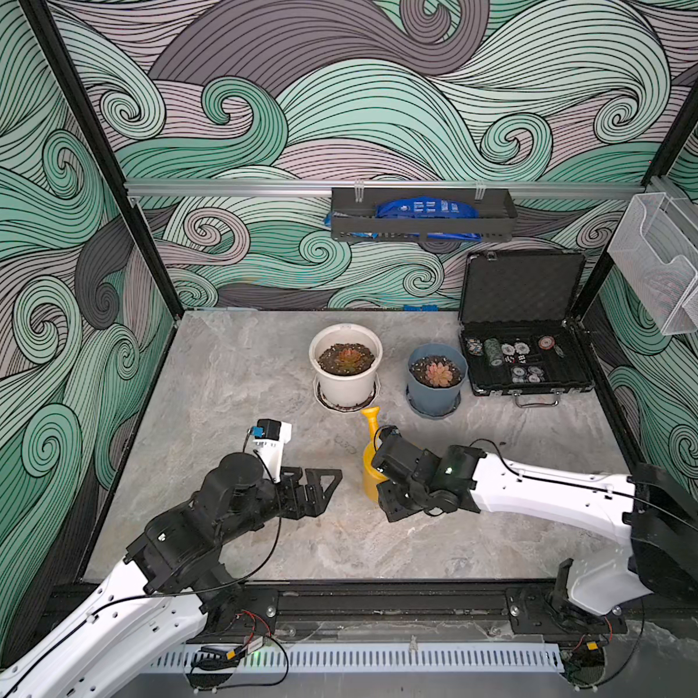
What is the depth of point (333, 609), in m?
0.757
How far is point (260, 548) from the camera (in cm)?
82.1
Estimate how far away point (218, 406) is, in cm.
103.0
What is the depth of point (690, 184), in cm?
86.4
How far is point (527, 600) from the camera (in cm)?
74.8
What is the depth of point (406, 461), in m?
0.605
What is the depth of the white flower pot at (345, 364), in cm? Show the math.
Real size ≈ 19.5 cm
Opposite edges: (345, 324), (345, 405)
Size in the image = 405 - 324 = 81 px
Focal length ≈ 420 px
Depth = focal length * real size / size in the image = 420 * 19.5 / 81 = 101.1 cm
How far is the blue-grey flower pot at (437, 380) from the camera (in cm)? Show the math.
Real size ≈ 17.5 cm
Opposite edges: (437, 344), (437, 417)
Size in the image = 417 - 344 = 73 px
Depth = focal length * real size / size in the image = 420 * 17.5 / 73 = 100.7 cm
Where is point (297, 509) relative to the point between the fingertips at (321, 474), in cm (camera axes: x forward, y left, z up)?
-10.4, 2.5, -1.8
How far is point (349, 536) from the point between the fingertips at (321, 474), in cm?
20.5
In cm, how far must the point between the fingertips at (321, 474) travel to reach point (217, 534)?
21.8
